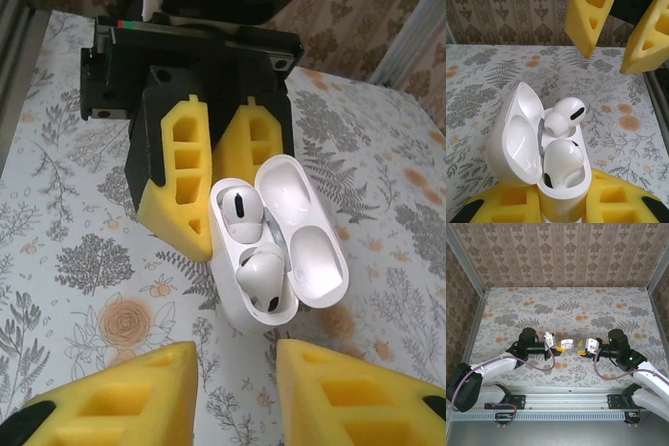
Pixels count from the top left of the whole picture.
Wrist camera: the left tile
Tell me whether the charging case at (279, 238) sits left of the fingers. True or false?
false
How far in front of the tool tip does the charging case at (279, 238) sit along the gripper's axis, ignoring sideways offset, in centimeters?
about 5.5cm
